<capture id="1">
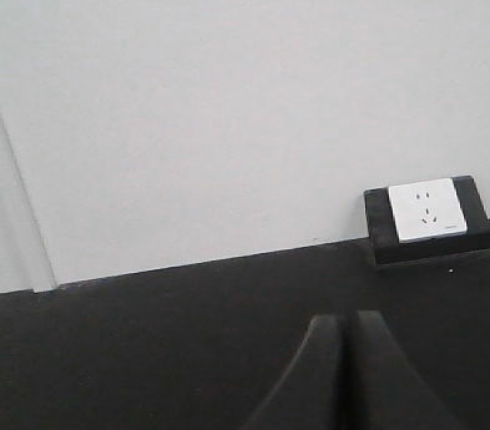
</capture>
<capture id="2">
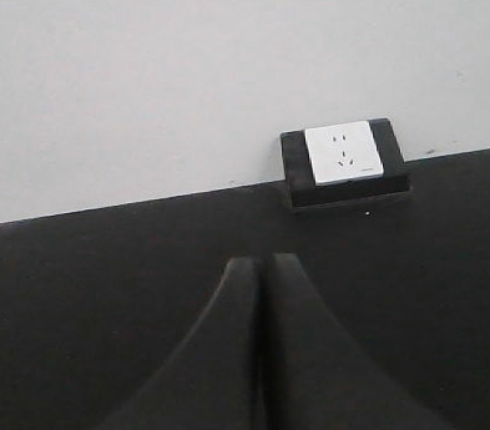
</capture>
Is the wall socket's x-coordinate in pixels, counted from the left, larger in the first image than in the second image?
Yes
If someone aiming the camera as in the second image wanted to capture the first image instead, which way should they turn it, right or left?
Left
